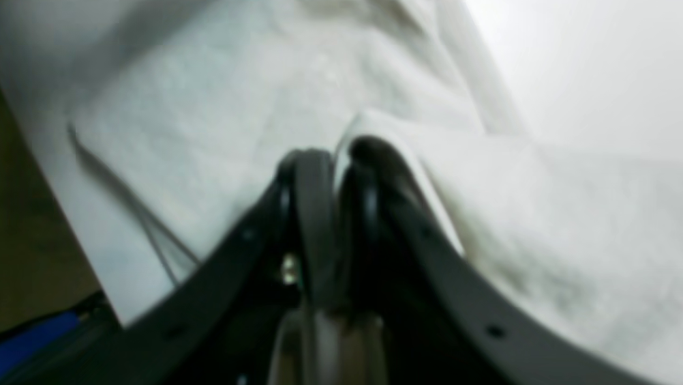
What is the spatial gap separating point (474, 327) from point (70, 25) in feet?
0.665

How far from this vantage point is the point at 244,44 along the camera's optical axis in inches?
6.36

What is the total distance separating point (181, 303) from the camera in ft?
0.209

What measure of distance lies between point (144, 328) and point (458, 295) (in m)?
0.051

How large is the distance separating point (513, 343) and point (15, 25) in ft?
0.740

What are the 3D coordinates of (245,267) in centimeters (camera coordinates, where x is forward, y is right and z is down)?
(7.3, -1.9, 1.5)

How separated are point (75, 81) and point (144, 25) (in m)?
0.040

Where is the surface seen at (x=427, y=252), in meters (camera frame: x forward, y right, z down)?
(0.074, 0.017, 0.012)

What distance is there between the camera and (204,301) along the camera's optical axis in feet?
0.210

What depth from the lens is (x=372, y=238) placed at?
0.292ft

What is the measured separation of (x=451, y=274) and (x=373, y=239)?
25mm

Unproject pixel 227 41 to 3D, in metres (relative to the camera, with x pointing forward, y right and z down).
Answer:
(0.162, -0.049, -0.064)

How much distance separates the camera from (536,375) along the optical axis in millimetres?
48

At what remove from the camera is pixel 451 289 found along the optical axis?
0.065m

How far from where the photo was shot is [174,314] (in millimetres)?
61

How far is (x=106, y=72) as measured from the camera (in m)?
0.167

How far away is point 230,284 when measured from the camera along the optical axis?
2.69 inches
